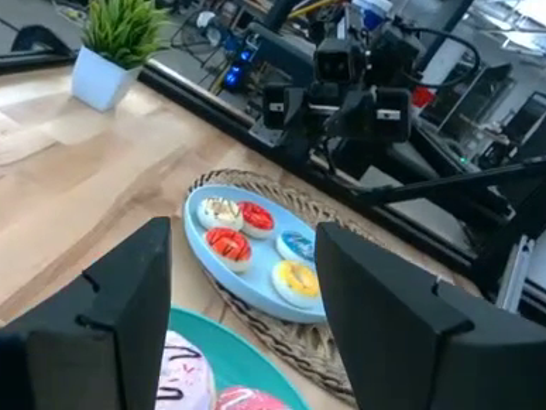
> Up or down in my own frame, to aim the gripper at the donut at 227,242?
down
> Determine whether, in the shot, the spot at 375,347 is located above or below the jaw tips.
below
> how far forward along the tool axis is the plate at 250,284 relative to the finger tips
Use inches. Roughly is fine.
8 in
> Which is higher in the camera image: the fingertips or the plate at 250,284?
the fingertips
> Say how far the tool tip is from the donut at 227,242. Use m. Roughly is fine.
0.29 m
